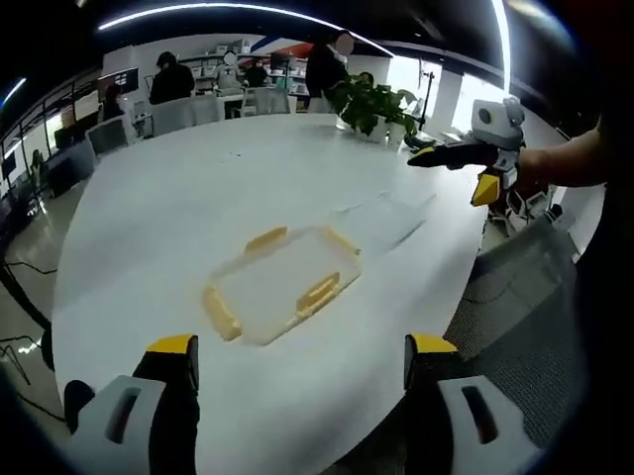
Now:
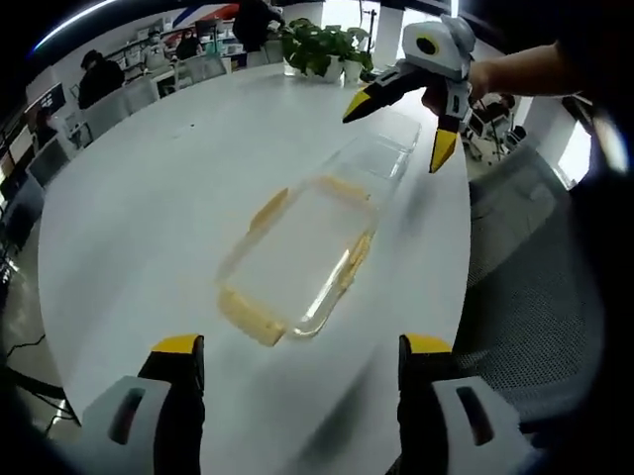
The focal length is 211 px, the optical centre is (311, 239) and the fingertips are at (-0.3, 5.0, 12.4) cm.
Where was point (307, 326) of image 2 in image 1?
[262, 335]
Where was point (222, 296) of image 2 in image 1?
[207, 292]
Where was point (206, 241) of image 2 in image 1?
[212, 250]
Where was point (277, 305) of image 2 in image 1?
[245, 313]
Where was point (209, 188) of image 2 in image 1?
[232, 210]
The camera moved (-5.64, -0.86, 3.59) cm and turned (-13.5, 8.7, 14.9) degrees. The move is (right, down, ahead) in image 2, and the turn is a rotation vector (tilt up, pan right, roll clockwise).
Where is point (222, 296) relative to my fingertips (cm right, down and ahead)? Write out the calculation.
In image 1: (207, 292)
Lens distortion: too large to triangulate
Estimated depth ≈ 17.4 cm
Right of the camera ≈ -8.1 cm
Down from the camera ≈ 5.1 cm
From the fingertips = (right, down, depth) − fingertips = (-8.1, 5.1, 17.4) − (-0.3, 5.0, 12.4) = (-7.8, 0.1, 5.0) cm
If I closed now, would that point be between the fingertips? no
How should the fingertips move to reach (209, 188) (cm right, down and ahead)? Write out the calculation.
In image 1: (232, 210)
Lens distortion: too large to triangulate
Estimated depth ≈ 25.6 cm
Right of the camera ≈ -13.8 cm
Down from the camera ≈ -7.0 cm
From the fingertips = (right, down, depth) − fingertips = (-13.8, -7.0, 25.6) − (-0.3, 5.0, 12.4) = (-13.5, -12.0, 13.2) cm
If I closed now, would that point be between the fingertips? no
